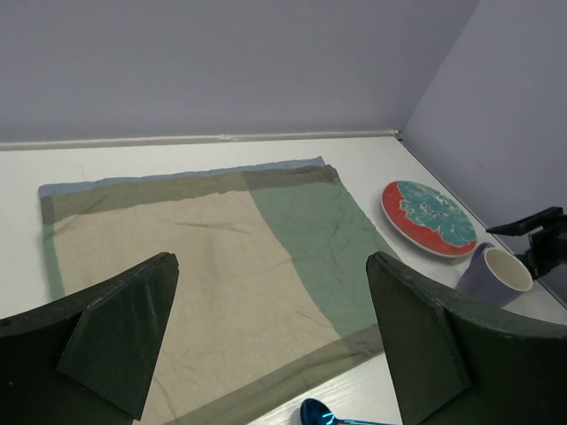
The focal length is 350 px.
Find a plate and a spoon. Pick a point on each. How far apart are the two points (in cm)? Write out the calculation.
Plate: pixel (428, 217), depth ≈ 72.3 cm
Spoon: pixel (314, 412), depth ≈ 39.2 cm
Difference across the image ≈ 34.7 cm
Depth difference = 72.3 − 39.2 = 33.1 cm
Total distance = √(difference across the image² + depth difference²) = √(34.7² + 33.1²) = 48.0 cm
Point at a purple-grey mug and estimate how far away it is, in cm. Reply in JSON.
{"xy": [497, 278], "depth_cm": 51.9}
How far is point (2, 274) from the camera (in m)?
0.417
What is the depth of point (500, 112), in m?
0.784
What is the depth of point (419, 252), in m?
0.658
